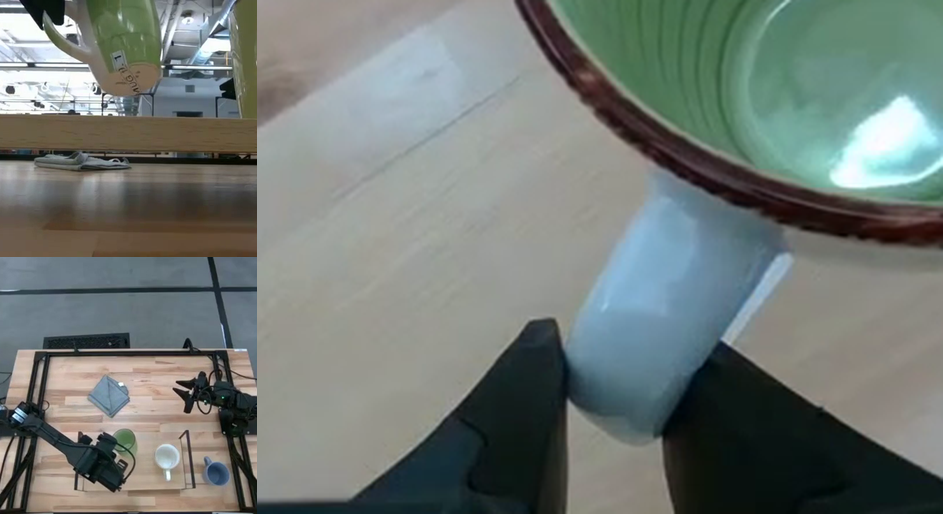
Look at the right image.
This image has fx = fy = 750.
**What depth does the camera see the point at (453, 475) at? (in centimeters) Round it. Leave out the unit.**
6

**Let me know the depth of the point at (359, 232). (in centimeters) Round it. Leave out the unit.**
21

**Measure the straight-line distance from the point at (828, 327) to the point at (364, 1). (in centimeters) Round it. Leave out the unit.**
19

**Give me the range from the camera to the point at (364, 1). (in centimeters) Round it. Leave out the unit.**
26

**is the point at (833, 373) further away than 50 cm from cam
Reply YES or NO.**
NO

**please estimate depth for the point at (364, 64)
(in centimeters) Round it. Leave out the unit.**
26

